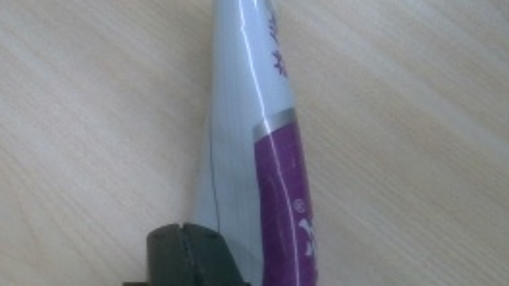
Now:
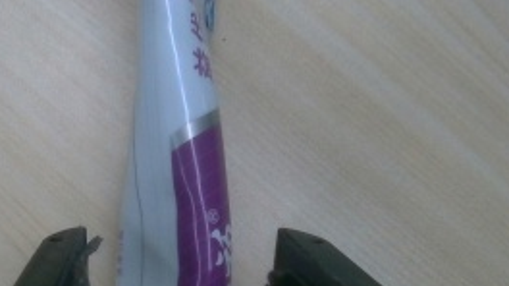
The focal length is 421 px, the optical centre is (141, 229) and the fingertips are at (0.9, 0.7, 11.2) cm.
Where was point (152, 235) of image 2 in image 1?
[231, 230]
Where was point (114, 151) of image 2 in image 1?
[178, 160]
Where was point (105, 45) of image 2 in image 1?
[169, 65]
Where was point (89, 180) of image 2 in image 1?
[153, 186]
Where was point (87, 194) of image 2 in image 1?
[151, 199]
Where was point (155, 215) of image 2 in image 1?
[234, 210]
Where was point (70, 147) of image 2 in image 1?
[134, 156]
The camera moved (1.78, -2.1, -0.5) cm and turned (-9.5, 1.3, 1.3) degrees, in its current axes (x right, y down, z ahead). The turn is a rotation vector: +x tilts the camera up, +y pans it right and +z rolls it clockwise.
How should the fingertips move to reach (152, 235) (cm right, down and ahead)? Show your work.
Same point in image 1: (231, 230)
Lens distortion: small
Corrected for the turn = (231, 230) rotated by (9.5, -1.3, -1.3) degrees = (221, 158)
Disparity in y = 158 - 235 = -77 px
Pixels from centre = 158 - 229 = -71 px
Depth = (focal length * move down - pixels from centre * move ahead) / disparity = (421 * (-2.1) - (-71) * (-0.5)) / (-77) = (-884.1 - 35.5) / (-77) = -919.6 / (-77) = 11.9 cm
Right of the camera = (x - centre x) * depth / focal length = (152 - 141) * 11.9 / 421 = 0.3 cm
Down from the camera = (y - centre y) * depth / focal length = (235 - 229) * 11.9 / 421 = 0.2 cm
Offset = (right, down, depth) - fingertips = (0.3, 0.2, 11.9) - (0.9, 0.7, 11.2) = (-0.6, -0.5, 0.7) cm
Would the fingertips close on that exact spot? maybe
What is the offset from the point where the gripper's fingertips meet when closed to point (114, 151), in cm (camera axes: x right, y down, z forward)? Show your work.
Same point in image 1: (178, 160)
Lens distortion: small
Corrected for the turn = (178, 160) rotated by (9.5, -1.3, -1.3) degrees = (167, 85)
Disparity in y = 85 - 151 = -66 px
Pixels from centre = 85 - 229 = -144 px
Depth = (focal length * move down - pixels from centre * move ahead) / disparity = (421 * (-2.1) - (-144) * (-0.5)) / (-66) = (-884.1 - 72) / (-66) = -956.1 / (-66) = 14.5 cm
Right of the camera = (x - centre x) * depth / focal length = (114 - 141) * 14.5 / 421 = -0.9 cm
Down from the camera = (y - centre y) * depth / focal length = (151 - 229) * 14.5 / 421 = -2.7 cm
Offset = (right, down, depth) - fingertips = (-0.9, -2.7, 14.5) - (0.9, 0.7, 11.2) = (-1.8, -3.4, 3.3) cm
Would the fingertips close on that exact spot? no
